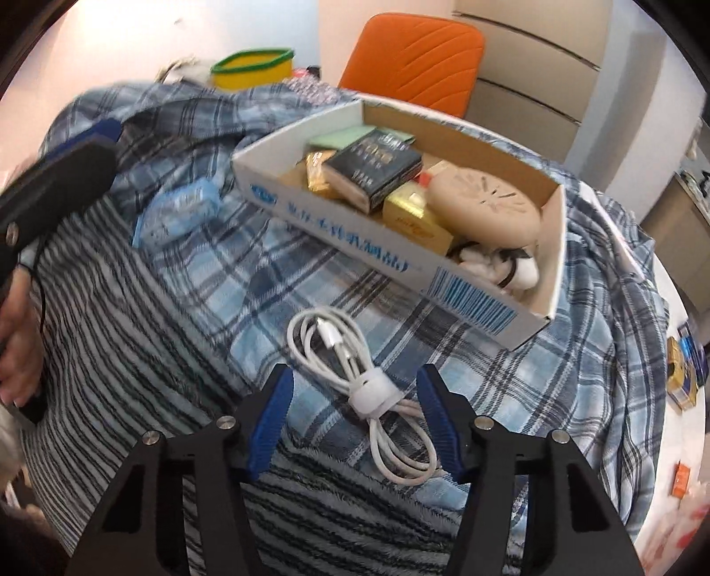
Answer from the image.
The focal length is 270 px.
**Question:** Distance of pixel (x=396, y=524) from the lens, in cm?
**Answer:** ~8 cm

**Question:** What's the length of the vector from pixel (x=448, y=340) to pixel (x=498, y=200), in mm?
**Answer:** ~98 mm

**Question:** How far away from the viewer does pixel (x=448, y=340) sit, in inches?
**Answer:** ~6 in

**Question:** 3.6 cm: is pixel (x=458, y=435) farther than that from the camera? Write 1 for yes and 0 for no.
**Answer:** 1

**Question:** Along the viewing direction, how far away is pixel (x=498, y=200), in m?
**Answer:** ~0.15 m

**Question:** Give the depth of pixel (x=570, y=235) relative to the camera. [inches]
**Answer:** ~8 in

